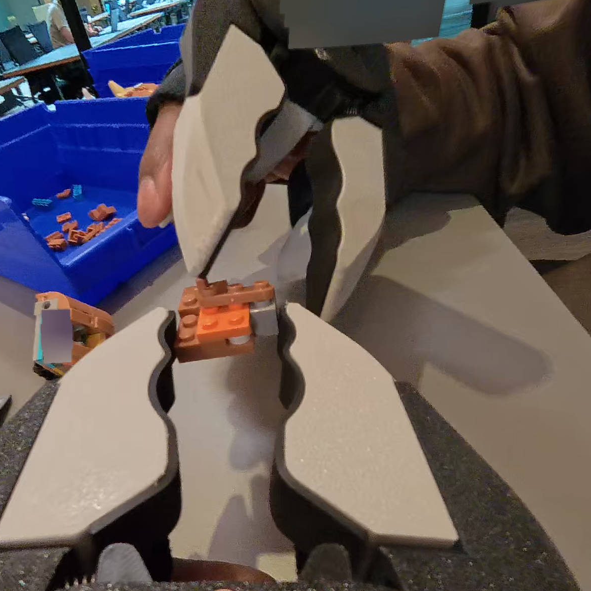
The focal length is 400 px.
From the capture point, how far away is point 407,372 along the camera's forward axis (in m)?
0.235

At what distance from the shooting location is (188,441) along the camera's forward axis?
0.204 m

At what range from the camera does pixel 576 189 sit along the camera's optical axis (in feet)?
1.225

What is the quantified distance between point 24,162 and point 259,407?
0.473 meters

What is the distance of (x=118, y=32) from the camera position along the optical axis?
4.520 metres

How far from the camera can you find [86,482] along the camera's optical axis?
0.203ft

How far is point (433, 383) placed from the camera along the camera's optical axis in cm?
22.8

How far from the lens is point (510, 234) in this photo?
2.593 ft

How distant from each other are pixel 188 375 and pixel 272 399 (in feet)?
0.191

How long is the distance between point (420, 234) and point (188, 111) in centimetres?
25.4

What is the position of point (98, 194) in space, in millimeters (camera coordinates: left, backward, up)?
(258, -503, 128)

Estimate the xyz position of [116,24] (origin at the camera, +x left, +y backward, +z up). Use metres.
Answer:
(2.171, -4.901, 3.175)

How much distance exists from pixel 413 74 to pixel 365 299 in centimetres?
15.7

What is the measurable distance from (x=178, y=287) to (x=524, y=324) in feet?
0.774

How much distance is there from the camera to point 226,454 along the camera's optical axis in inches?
7.78

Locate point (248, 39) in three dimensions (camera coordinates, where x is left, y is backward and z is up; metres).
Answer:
(0.019, -0.157, 0.091)

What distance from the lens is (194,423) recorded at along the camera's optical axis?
214 mm
